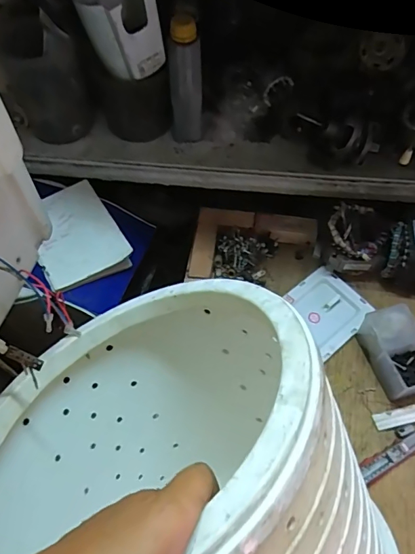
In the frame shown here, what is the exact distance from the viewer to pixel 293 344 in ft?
0.97

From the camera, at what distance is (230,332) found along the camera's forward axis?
46.4cm

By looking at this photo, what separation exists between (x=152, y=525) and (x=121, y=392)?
31.5 centimetres

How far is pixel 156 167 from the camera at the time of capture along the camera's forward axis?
826 millimetres

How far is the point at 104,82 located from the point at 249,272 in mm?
460

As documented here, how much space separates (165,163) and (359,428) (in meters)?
0.56

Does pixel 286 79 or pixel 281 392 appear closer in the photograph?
pixel 281 392

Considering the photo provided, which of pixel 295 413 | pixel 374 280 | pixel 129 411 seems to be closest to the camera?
pixel 295 413

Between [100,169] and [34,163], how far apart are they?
0.12 meters

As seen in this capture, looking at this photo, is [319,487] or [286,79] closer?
[319,487]

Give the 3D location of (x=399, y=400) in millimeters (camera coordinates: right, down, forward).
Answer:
(294, 190, 659)

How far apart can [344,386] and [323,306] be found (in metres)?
0.14

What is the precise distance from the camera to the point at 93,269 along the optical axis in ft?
2.54

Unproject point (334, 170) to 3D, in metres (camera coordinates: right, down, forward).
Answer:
(0.235, -0.196, 0.795)

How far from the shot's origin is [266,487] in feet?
0.72

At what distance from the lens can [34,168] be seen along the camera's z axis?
2.681 ft

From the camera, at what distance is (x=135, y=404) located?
0.52 m

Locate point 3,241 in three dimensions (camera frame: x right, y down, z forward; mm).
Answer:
(-198, -35, 416)

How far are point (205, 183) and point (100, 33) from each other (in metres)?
0.30

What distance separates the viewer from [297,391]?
26.1cm

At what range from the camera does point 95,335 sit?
0.44m

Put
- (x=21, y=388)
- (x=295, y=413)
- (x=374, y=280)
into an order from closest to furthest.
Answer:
(x=295, y=413) < (x=21, y=388) < (x=374, y=280)

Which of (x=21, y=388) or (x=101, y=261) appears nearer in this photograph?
(x=21, y=388)
